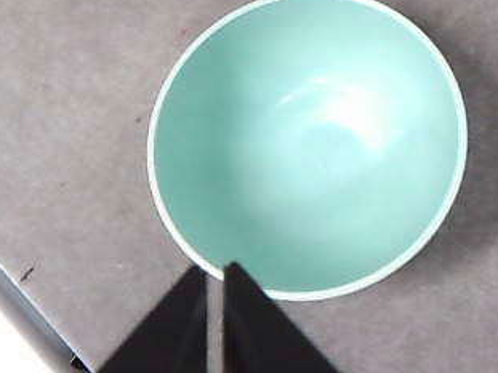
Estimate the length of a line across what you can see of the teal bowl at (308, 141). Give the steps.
Actual span: about 12.7 cm
Opposite edges: (164, 87), (452, 199)
Span in the image = sqrt((452 - 164)^2 + (199 - 87)^2) = 309 px
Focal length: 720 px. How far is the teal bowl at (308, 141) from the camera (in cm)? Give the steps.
Depth = focal length * actual span / span in the image = 720 * 12.7 / 309 = 29.6 cm
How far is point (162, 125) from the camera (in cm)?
31.2
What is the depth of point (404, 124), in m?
0.31
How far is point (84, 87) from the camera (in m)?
0.37
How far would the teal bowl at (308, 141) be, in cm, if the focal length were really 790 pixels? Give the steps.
Depth = focal length * actual span / span in the image = 790 * 12.7 / 309 = 32.5 cm
